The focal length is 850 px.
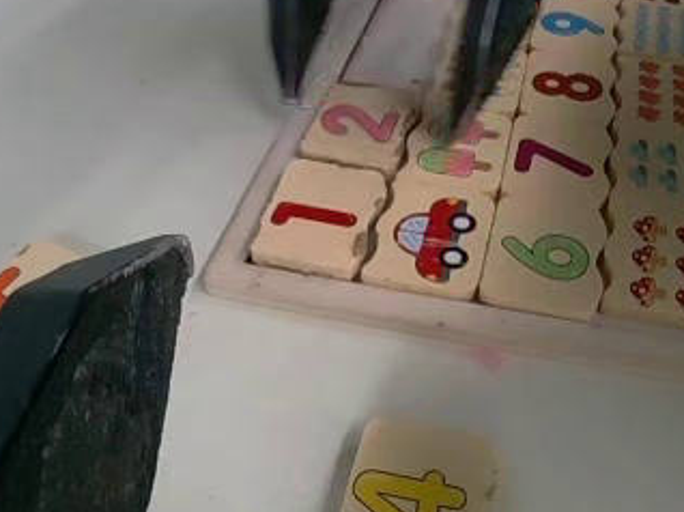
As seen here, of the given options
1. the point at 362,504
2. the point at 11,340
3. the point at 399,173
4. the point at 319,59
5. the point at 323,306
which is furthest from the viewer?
the point at 319,59

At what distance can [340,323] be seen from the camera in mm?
194

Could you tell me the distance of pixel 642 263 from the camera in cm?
19.9

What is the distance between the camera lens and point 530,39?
10.57 inches

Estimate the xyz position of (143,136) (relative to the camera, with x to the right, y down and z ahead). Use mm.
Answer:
(-57, -35, 246)

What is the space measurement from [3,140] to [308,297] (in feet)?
0.36

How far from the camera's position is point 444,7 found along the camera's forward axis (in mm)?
287

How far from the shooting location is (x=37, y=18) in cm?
29.4

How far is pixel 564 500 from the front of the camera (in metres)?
0.16

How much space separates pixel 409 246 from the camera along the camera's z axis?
0.20m

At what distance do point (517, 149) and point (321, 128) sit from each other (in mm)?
55

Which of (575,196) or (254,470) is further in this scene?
(575,196)

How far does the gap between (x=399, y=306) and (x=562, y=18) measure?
0.14 metres

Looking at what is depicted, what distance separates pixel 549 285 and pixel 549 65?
9.2 centimetres

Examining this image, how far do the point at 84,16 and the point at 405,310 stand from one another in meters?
0.17

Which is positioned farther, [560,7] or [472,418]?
[560,7]

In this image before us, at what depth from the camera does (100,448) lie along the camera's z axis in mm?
77

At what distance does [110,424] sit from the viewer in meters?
0.08

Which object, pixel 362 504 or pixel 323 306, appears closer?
pixel 362 504

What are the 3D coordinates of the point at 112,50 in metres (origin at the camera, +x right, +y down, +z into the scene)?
(-0.075, -0.068, 0.278)

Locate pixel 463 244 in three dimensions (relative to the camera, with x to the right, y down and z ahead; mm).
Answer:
(30, -3, 205)

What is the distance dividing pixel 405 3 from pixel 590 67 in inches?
2.86

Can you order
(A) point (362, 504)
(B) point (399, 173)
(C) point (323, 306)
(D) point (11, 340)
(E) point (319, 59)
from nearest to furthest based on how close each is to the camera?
(D) point (11, 340)
(A) point (362, 504)
(C) point (323, 306)
(B) point (399, 173)
(E) point (319, 59)
